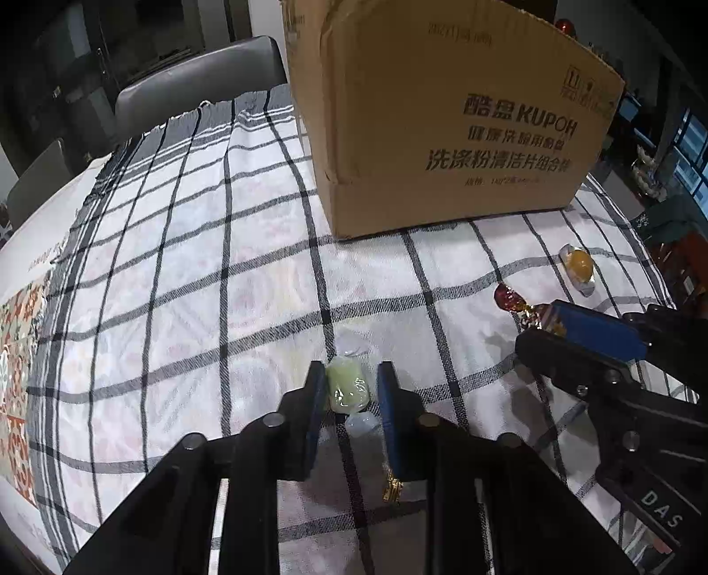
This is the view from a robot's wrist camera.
* **range to the pale green candy at pixel (346, 391) (m):** 0.123
* **the point at (239, 232)-the point at (488, 426) closer to camera:** point at (488, 426)
* **point-to-point distance the small gold-wrapped sweet at pixel (394, 488)–the checked cloth at pixel (176, 275) (m):** 0.189
* **3D distance between the point at (504, 428) and the pale green candy at pixel (346, 391) (m):** 0.088
* **the checked cloth at pixel (176, 275) distance to camera (m):** 0.164
* **the small gold-wrapped sweet at pixel (394, 488) depth estimate (m):** 0.104
